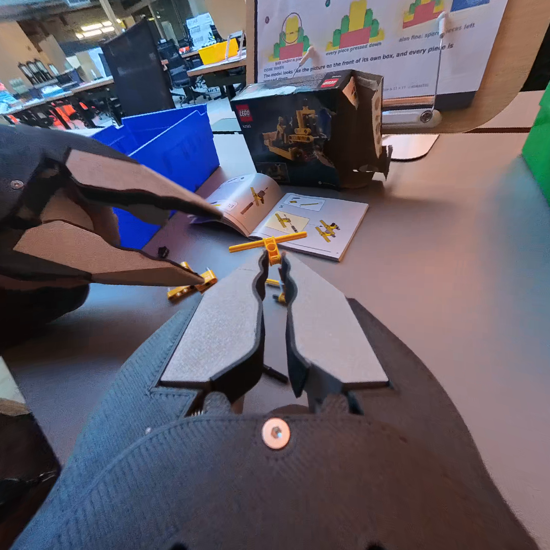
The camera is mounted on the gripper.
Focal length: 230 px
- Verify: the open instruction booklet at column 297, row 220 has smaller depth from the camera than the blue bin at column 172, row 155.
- yes
